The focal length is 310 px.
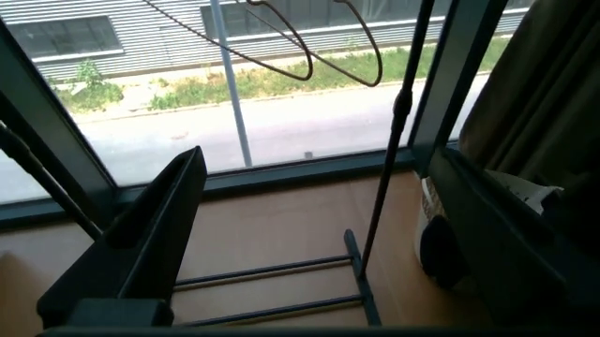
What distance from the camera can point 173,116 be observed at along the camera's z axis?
1.31m
